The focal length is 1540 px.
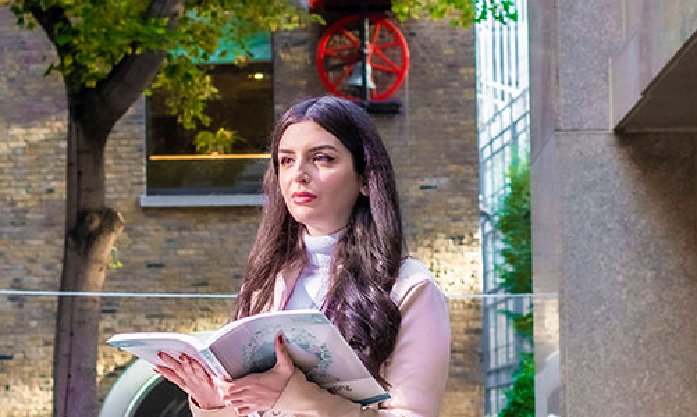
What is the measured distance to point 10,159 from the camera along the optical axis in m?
16.8

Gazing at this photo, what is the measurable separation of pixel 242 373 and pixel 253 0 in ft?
41.7

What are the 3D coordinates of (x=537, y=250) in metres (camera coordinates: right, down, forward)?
(0.75, 0.17, 6.12)

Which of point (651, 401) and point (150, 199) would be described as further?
point (150, 199)

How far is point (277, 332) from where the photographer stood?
2.40 metres

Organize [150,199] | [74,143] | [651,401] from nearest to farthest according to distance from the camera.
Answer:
[651,401] < [74,143] < [150,199]

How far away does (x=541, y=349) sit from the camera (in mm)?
5952

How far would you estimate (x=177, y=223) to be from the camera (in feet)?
54.4

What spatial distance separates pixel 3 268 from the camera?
16535 mm

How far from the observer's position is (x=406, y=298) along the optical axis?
8.90 ft

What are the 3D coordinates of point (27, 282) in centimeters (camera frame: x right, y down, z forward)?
(-345, 80, 1660)

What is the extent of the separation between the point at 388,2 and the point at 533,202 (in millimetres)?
10861

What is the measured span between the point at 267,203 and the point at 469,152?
13914mm

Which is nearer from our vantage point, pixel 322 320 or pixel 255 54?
pixel 322 320

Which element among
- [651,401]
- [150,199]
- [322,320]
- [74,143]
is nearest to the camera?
[322,320]

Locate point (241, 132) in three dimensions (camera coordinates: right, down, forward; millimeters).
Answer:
(-1175, -832, 16930)

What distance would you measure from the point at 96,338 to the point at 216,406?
9.70 meters

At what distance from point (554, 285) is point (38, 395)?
1009 cm

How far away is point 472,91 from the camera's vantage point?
671 inches

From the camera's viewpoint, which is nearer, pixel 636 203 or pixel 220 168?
pixel 636 203

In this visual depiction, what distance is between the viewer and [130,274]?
1654 centimetres

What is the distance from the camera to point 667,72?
183 inches

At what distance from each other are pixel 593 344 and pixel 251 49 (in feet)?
38.4
